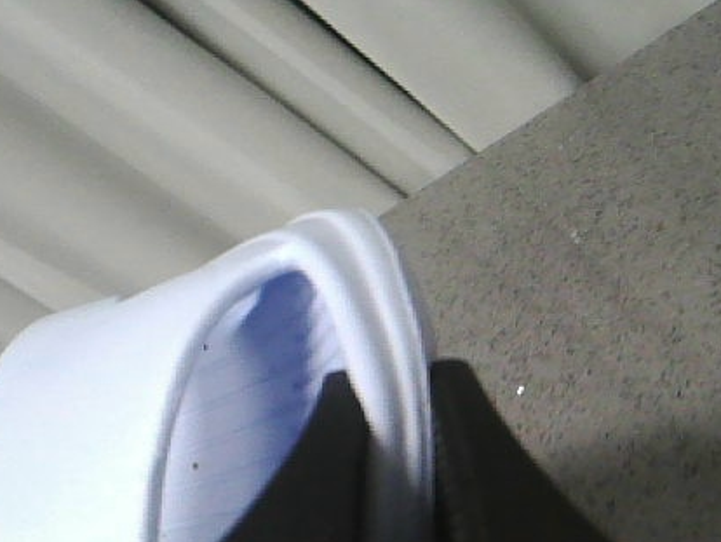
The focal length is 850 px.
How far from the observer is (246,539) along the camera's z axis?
7.7 centimetres

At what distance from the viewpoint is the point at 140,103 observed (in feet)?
2.11

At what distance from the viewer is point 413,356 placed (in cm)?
10.7

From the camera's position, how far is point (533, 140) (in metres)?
0.58

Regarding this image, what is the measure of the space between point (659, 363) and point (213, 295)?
304 mm

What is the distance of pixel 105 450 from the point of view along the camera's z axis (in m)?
0.14

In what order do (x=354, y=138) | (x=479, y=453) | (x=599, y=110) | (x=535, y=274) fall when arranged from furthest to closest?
(x=354, y=138)
(x=599, y=110)
(x=535, y=274)
(x=479, y=453)

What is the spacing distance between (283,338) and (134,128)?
57.5cm

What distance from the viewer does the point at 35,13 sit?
0.59 meters

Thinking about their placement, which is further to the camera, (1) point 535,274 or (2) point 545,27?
(2) point 545,27

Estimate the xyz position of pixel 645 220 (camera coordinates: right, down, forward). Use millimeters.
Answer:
(154, -27, 454)

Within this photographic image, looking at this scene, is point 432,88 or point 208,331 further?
point 432,88

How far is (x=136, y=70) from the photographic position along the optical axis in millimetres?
615

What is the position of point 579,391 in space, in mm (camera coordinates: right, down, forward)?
(108, 59, 424)

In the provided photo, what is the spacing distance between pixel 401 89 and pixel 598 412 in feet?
0.97

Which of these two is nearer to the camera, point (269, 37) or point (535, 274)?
point (535, 274)

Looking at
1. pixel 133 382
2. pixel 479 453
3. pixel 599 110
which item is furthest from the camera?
pixel 599 110

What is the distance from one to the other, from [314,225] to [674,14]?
0.48 metres

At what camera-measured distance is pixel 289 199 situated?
696 mm

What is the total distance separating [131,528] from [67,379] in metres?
0.04

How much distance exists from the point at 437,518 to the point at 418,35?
0.51 m

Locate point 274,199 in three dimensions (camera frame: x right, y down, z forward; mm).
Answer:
(-71, -59, 704)

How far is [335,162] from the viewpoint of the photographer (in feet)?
2.19
